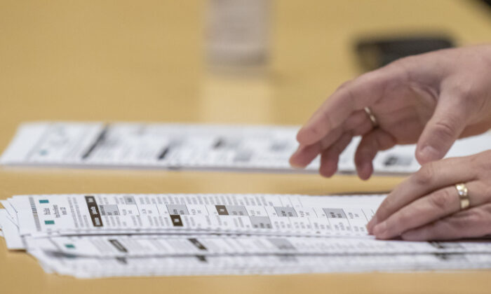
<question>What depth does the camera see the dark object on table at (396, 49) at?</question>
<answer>5.5ft or so.</answer>
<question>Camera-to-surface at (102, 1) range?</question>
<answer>About 7.0ft.</answer>
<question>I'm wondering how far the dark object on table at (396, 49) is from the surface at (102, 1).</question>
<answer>~2.2ft</answer>
